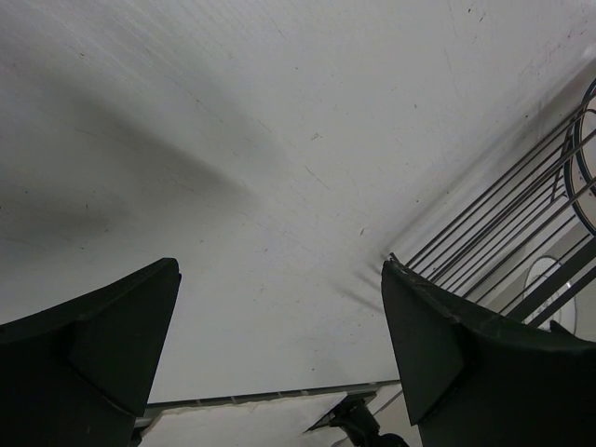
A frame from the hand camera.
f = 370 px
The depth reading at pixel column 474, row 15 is 20 centimetres.
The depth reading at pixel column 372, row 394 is 78 centimetres.
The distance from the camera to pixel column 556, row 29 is 26 centimetres.
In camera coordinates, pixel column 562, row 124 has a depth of 33 centimetres.
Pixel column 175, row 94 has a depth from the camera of 14 centimetres.
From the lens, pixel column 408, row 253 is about 38 centimetres away.
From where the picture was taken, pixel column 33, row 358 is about 7 centimetres away.
